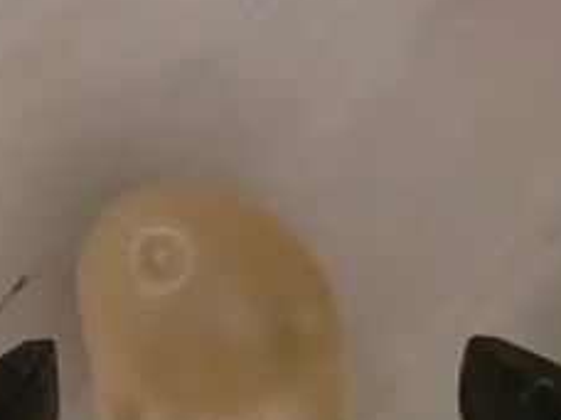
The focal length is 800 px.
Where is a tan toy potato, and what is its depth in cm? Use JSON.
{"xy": [205, 300], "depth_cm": 11.8}
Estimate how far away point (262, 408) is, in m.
0.116
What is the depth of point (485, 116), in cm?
15.5
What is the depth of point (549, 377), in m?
0.091
